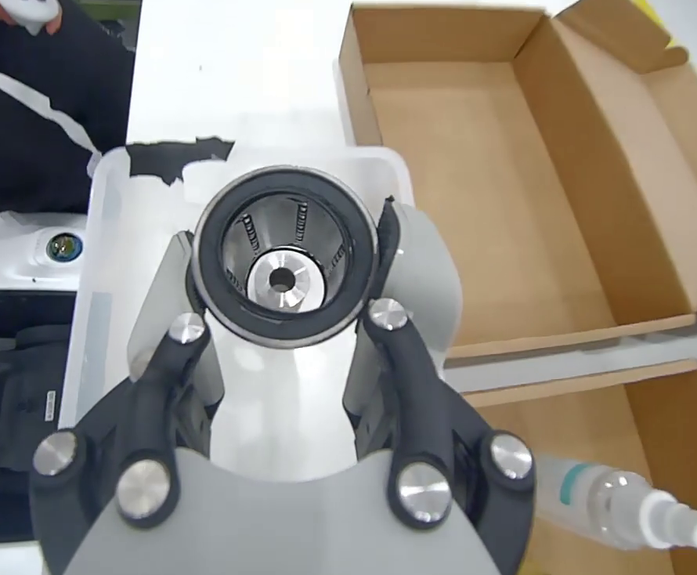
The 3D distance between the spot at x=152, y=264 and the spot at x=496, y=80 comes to 41 cm.
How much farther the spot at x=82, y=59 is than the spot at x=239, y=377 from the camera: 17 cm.
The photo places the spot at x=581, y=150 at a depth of 35 cm.
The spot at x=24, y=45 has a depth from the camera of 41 cm.
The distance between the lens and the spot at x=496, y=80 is 40 cm.
